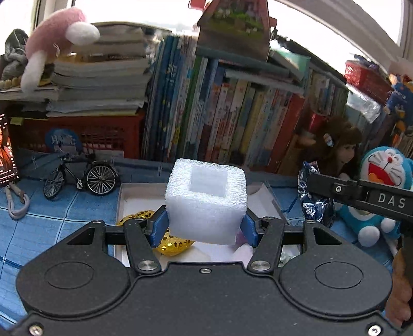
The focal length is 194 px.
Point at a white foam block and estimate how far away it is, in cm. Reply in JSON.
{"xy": [207, 200], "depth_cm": 12.2}
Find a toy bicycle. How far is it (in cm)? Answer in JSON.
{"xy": [80, 178], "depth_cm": 33.1}
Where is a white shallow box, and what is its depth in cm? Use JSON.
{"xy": [124, 191], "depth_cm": 33.2}
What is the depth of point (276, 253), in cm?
6.6
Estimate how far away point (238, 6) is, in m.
0.335
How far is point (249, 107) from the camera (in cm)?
43.5
